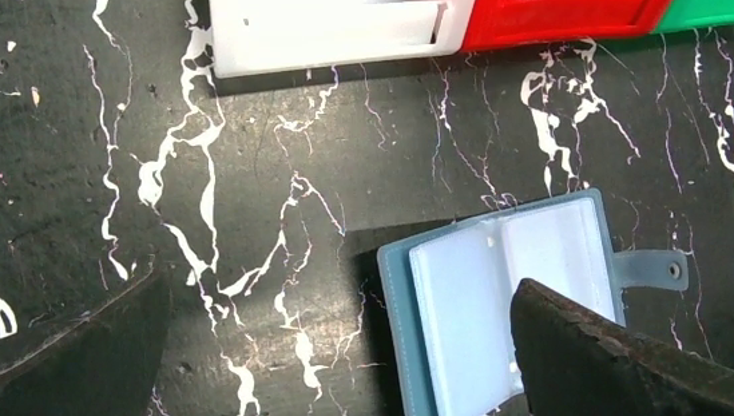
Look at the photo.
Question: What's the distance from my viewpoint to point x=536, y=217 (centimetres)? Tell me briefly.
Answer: The depth of point x=536, y=217 is 32.5 cm.

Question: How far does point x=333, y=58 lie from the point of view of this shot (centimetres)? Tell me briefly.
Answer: Measured from the camera, point x=333, y=58 is 26.9 cm away.

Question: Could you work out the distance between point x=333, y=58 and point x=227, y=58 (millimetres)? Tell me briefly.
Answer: The distance separating point x=333, y=58 and point x=227, y=58 is roughly 49 mm.

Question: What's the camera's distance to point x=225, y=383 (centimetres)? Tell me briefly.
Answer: From where the picture was taken, point x=225, y=383 is about 28.0 cm away.

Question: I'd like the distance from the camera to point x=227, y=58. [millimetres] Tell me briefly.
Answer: Looking through the camera, point x=227, y=58 is about 249 mm away.

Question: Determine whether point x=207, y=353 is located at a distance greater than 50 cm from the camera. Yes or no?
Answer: No.

